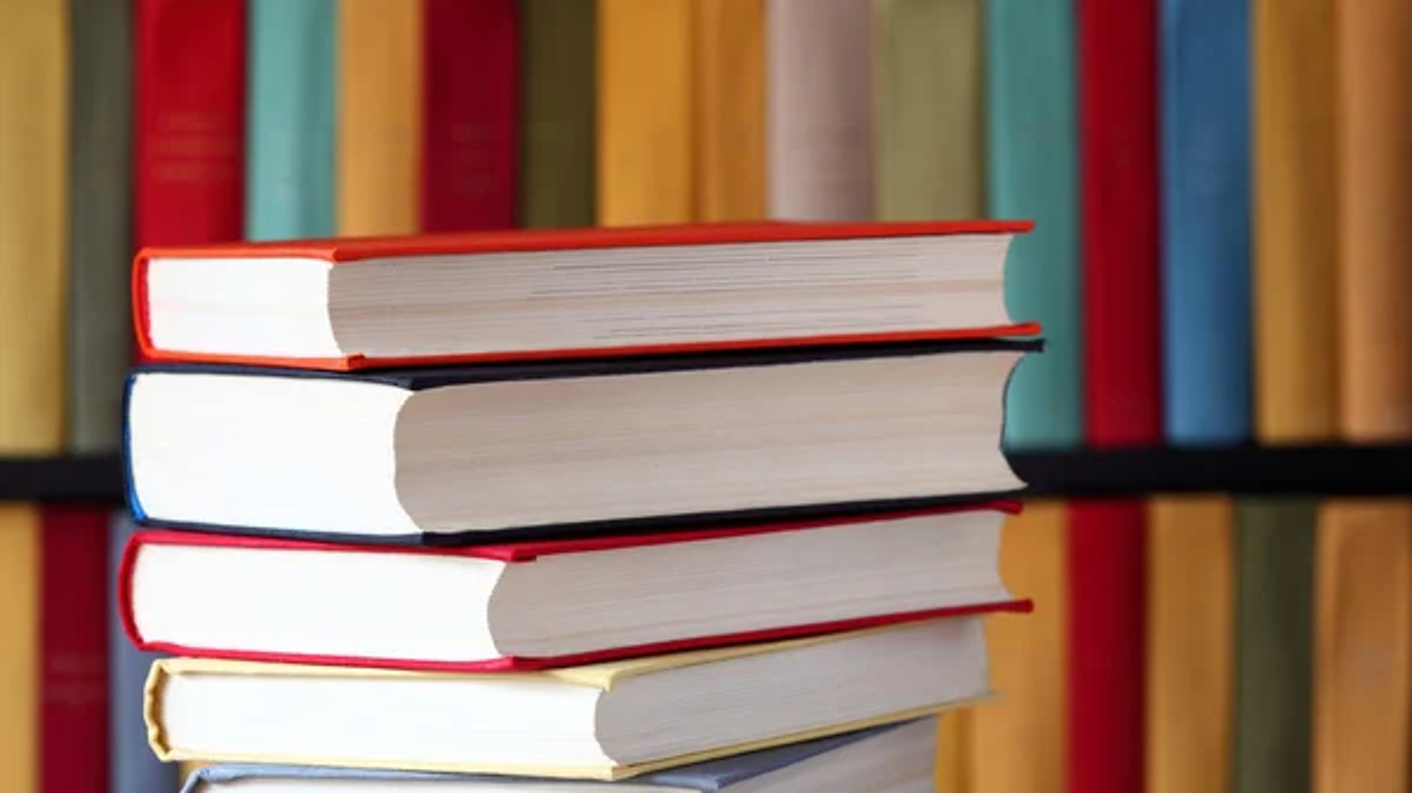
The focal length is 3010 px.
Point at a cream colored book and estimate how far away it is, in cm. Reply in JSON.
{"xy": [563, 702], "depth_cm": 81.2}
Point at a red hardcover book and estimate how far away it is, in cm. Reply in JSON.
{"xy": [556, 594], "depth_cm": 81.3}
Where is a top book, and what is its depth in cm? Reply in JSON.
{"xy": [570, 292], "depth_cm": 81.4}
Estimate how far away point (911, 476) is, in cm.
87.6
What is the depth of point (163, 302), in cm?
86.4
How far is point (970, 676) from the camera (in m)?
0.92
